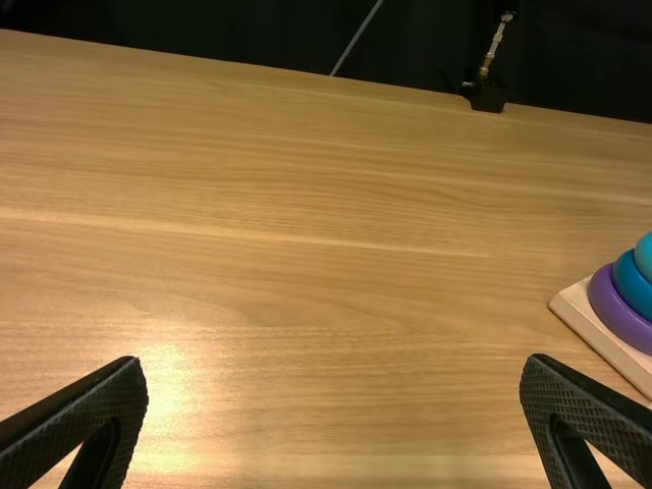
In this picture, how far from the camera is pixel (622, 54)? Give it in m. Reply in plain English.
The z-distance from the camera to pixel (622, 54) is 0.672m.

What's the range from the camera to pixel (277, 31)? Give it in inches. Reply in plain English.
From the lens, pixel (277, 31) is about 22.6in away.

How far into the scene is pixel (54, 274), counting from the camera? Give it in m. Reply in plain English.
Seen from the camera, pixel (54, 274) lies at a depth of 0.252m.

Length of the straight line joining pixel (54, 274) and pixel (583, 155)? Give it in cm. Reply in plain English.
The 3D distance between pixel (54, 274) and pixel (583, 155) comes to 58.5cm.

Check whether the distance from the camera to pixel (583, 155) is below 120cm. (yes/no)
yes

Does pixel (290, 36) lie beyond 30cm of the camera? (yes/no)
yes

